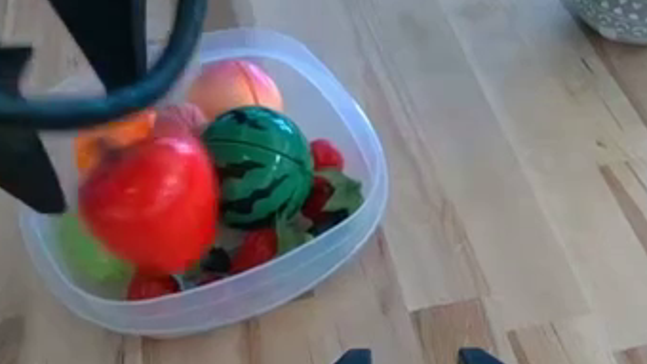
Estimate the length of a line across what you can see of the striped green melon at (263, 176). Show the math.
Real span ≈ 5.4 cm
Edge pixels: (248, 107), (273, 221)
Apparent span = √((273 - 248)² + (221 - 107)²) = 117 px
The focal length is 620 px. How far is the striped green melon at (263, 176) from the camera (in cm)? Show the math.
Depth = focal length · real span / apparent span = 620 · 5.4 / 117 = 28.6 cm
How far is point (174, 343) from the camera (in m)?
0.303
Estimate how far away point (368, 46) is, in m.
0.430
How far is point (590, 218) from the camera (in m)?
0.348
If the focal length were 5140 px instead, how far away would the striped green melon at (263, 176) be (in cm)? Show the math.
Depth = focal length · real span / apparent span = 5140 · 5.4 / 117 = 237.2 cm
